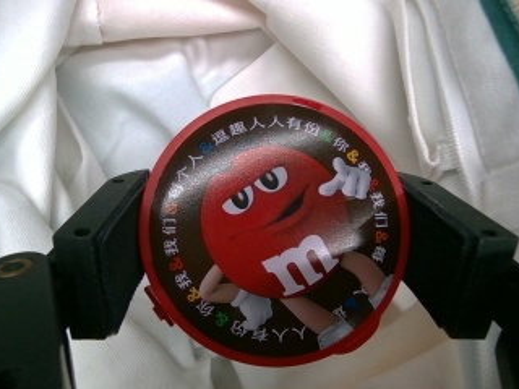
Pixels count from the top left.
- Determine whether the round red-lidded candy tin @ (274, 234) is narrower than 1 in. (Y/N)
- N
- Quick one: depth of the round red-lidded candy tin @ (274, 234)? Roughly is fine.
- 7 cm.
